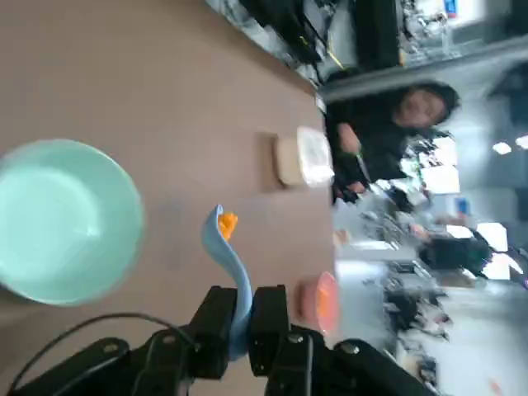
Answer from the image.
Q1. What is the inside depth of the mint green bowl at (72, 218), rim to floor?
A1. 42 mm.

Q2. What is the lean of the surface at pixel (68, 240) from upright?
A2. 88 deg.

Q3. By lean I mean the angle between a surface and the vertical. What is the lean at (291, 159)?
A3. 8 deg.

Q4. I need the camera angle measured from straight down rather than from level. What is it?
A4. 62 deg.

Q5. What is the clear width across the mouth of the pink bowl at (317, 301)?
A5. 127 mm.

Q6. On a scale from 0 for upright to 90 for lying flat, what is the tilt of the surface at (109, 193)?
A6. 18 deg.

